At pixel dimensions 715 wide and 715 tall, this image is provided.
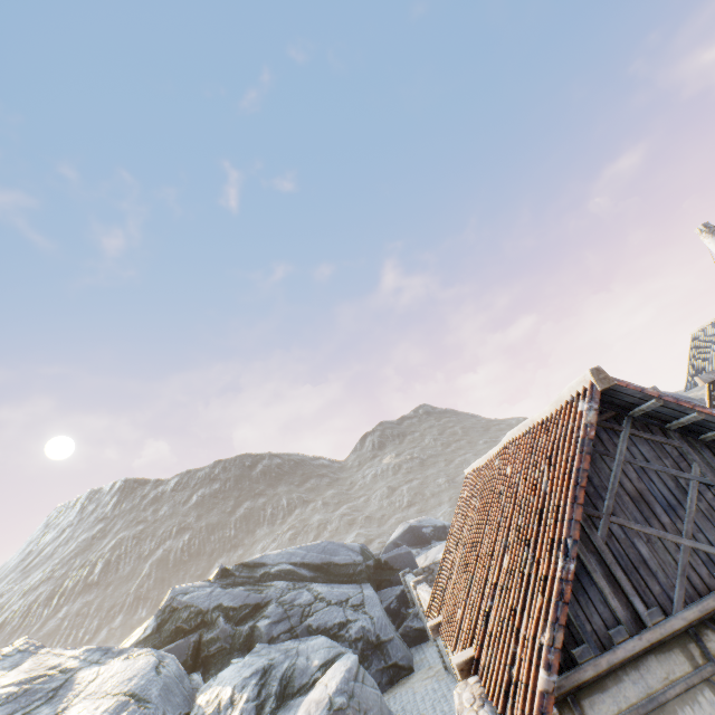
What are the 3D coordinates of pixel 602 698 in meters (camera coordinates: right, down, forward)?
(2.89, 4.02, 4.21)

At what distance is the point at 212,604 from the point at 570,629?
63.7 ft

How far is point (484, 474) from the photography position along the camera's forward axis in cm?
938

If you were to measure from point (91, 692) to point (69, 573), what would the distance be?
92.1 metres

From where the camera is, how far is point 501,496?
7.21 m

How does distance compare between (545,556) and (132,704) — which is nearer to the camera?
(545,556)

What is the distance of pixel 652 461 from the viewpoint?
5172mm

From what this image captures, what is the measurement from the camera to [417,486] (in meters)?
75.2

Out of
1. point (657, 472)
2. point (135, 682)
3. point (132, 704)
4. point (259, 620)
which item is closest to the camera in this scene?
point (657, 472)

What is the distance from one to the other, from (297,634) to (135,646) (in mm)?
9194

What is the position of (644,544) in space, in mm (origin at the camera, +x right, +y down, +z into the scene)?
(3764, 2458, 4695)

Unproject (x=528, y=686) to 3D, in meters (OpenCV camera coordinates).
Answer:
(1.86, 3.57, 3.88)

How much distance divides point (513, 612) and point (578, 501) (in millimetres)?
1830

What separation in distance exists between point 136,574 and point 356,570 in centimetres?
7474

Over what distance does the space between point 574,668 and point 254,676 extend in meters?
12.4

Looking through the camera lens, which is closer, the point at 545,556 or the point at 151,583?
the point at 545,556

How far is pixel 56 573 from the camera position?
77812mm

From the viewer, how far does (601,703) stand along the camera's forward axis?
4191 mm

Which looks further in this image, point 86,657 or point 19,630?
point 19,630

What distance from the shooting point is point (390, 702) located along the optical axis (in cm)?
1361

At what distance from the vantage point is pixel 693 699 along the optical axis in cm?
418

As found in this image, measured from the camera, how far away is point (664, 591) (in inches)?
175

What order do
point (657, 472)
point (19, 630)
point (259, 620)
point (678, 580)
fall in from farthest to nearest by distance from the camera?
point (19, 630) → point (259, 620) → point (657, 472) → point (678, 580)
